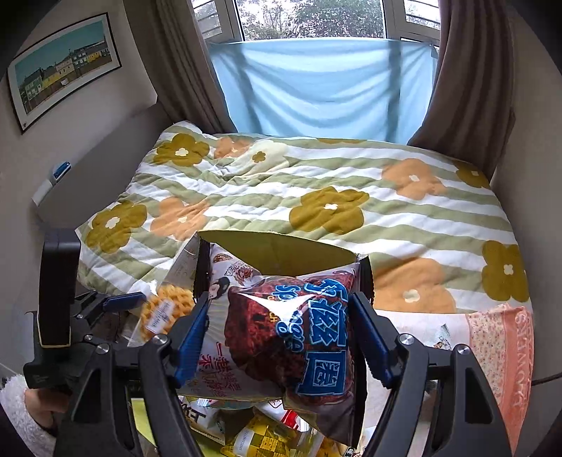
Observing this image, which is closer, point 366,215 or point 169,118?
point 366,215

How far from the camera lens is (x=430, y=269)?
541 mm

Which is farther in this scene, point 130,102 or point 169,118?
point 169,118

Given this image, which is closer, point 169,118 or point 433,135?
point 433,135

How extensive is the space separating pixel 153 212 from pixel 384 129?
141.5 cm

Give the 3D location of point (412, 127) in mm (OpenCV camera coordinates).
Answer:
(850, -732, 1074)

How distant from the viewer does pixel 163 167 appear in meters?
0.971

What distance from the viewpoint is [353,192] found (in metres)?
0.794

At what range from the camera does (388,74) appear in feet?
2.863

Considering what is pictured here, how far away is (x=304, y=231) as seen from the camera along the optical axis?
0.715 meters

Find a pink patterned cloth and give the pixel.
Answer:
[499, 352]

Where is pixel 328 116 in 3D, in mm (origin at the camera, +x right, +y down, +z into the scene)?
(304, -802, 1217)

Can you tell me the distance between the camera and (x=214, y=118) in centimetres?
128.6

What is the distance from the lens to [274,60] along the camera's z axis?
100.3cm

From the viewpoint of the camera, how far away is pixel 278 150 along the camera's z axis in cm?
100.5

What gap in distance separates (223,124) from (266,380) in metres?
1.582

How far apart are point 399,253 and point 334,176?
0.448 metres

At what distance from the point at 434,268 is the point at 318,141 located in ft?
2.694
